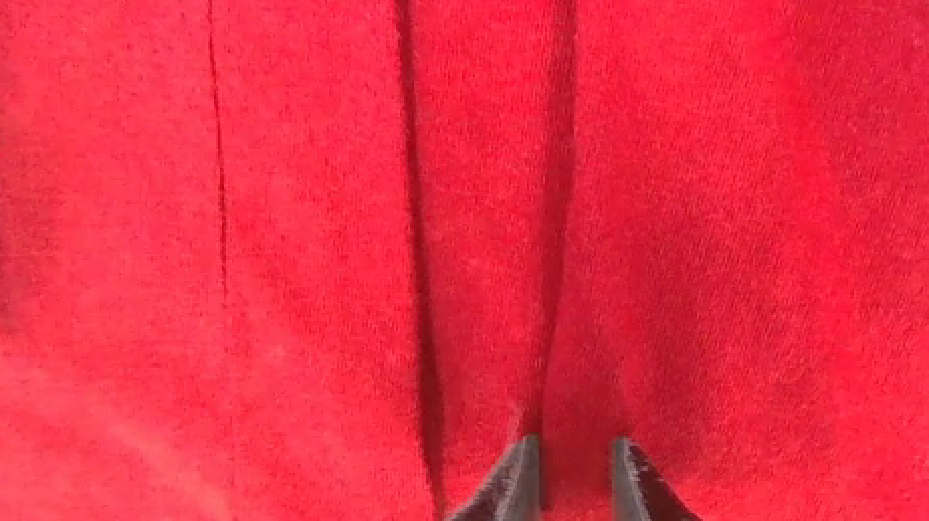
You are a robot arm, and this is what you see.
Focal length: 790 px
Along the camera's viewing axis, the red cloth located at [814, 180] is 13.0cm out.
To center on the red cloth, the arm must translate right.
